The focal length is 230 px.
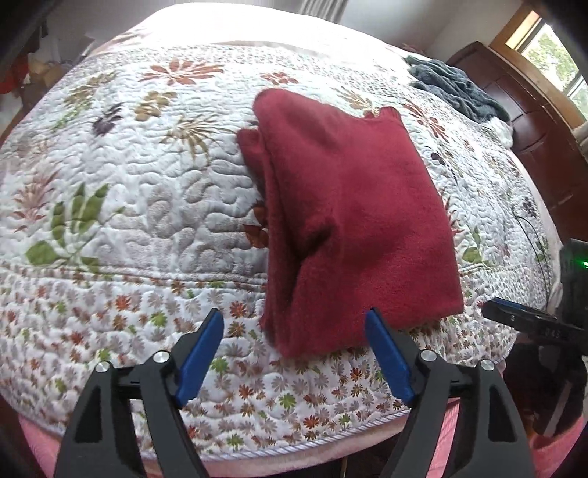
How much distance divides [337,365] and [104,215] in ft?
0.832

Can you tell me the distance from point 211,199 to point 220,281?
0.257 ft

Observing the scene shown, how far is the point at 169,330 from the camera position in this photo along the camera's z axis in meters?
0.149

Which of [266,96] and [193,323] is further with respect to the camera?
[266,96]

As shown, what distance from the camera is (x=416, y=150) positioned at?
0.270 m

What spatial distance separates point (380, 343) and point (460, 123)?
850mm

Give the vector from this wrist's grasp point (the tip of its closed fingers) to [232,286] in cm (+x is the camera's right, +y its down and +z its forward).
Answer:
(-5.0, -0.5, 4.9)

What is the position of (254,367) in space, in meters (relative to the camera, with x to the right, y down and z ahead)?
(-0.031, 0.092, 0.158)

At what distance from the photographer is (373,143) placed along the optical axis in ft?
0.796

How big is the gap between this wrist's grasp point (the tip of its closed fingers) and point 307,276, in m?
0.025

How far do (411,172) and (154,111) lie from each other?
0.348m

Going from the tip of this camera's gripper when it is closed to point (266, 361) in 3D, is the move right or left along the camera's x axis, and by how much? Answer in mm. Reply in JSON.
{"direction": "left", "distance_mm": 22}

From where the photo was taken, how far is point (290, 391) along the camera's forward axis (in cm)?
15.7

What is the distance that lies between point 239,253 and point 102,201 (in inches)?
5.84

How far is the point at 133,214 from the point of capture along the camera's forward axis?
16.8cm

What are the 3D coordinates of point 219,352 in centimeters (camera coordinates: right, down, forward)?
(-5.7, 7.8, 15.4)

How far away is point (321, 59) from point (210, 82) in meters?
0.409

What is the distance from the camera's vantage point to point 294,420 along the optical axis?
0.147 m

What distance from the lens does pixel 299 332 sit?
138 mm

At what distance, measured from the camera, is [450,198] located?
323 mm

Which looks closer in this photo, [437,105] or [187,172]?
[187,172]

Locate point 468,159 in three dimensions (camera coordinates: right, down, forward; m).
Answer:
(0.473, -0.248, 0.441)

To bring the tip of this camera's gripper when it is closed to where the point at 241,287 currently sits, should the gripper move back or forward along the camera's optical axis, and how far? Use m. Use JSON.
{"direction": "forward", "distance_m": 0.051}

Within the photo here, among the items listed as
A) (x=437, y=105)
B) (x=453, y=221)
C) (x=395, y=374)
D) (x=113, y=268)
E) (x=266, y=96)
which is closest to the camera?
(x=395, y=374)

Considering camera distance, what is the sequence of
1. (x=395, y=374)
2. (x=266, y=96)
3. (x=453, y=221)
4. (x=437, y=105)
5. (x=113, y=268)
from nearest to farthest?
(x=395, y=374) < (x=113, y=268) < (x=266, y=96) < (x=453, y=221) < (x=437, y=105)

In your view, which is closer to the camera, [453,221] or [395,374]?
[395,374]

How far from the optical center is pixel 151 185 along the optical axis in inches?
7.27
